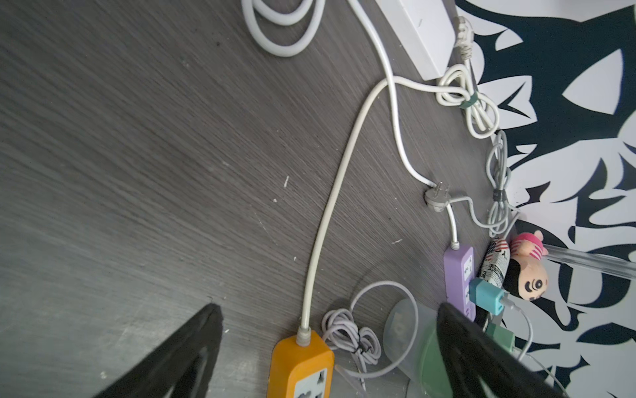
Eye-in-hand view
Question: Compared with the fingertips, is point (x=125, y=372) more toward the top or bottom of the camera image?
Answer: bottom

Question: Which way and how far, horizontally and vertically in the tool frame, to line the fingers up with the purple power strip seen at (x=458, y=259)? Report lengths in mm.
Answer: 227 mm to the right, then 178 mm down

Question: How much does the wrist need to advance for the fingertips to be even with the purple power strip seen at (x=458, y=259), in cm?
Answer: 22.5 cm

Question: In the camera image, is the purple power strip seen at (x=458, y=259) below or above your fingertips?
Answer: above

